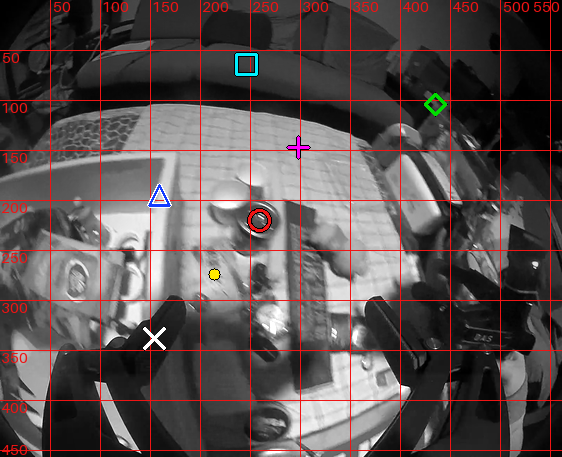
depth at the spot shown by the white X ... 2.8in
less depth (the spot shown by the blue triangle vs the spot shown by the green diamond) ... the spot shown by the blue triangle
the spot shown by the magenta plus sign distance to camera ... 16.8in
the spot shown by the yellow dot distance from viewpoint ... 8.5in
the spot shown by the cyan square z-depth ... 28.0in
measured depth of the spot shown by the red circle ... 9.5in
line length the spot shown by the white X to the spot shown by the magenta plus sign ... 16.9in
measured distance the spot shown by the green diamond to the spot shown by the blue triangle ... 79.9in
